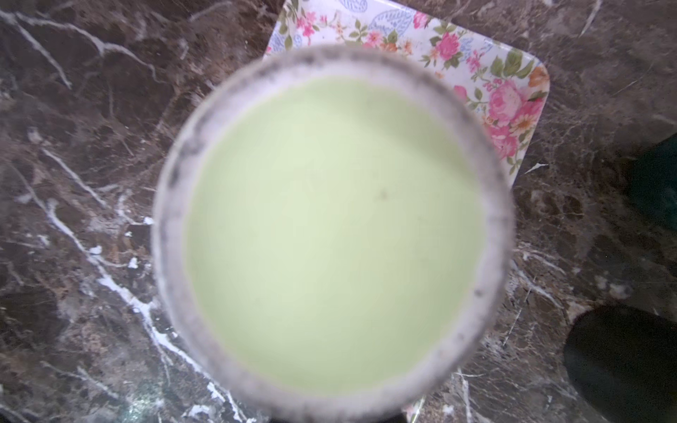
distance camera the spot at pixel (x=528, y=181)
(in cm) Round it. 19
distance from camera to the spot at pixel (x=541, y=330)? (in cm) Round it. 19
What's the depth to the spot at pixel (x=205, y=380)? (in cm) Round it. 21
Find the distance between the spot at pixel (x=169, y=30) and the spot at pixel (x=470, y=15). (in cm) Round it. 26
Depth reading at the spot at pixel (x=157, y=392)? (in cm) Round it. 21
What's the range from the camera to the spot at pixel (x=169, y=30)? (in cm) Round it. 21
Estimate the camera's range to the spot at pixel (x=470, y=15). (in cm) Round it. 20
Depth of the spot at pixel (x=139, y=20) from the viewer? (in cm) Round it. 22
